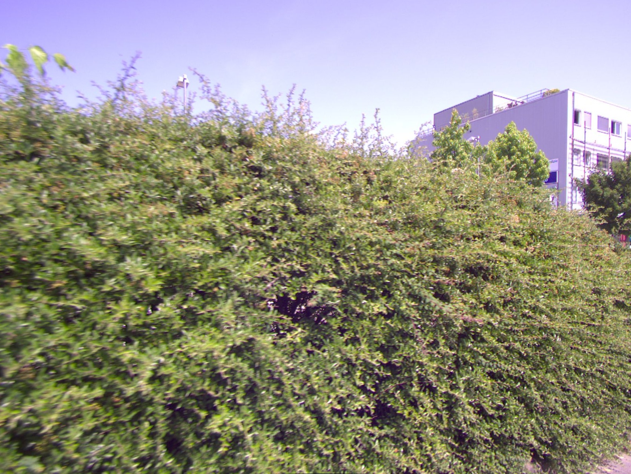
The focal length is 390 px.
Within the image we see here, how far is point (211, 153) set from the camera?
33.2 metres

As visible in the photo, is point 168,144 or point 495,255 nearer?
point 495,255

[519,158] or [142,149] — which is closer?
[519,158]

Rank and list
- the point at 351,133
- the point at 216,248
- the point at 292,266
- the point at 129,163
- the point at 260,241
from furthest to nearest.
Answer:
the point at 129,163
the point at 351,133
the point at 292,266
the point at 260,241
the point at 216,248

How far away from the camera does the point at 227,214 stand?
1484 millimetres

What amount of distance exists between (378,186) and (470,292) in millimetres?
739

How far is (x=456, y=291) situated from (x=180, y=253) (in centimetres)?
144

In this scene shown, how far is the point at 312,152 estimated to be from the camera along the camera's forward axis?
2052 millimetres

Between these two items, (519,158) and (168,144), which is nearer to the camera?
(519,158)

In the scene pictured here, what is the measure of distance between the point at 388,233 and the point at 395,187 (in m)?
0.31

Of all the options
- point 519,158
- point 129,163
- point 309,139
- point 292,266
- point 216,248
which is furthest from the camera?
point 129,163

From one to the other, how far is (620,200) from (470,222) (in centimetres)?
3088

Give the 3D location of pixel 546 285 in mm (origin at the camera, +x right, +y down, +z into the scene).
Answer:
(1432, 288, 2371)

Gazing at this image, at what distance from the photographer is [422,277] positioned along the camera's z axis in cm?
190

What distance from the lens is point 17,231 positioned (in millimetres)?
1339

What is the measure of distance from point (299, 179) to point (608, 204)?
3220cm

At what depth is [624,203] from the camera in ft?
85.1

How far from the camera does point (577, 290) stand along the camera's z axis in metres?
2.59

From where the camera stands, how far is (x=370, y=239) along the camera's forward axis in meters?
1.69

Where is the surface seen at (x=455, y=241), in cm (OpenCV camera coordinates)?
(77, 3, 213)

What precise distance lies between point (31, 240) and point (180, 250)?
450 mm

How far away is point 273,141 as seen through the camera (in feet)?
6.30

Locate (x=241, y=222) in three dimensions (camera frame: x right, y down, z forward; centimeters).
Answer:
(-30, -6, 157)
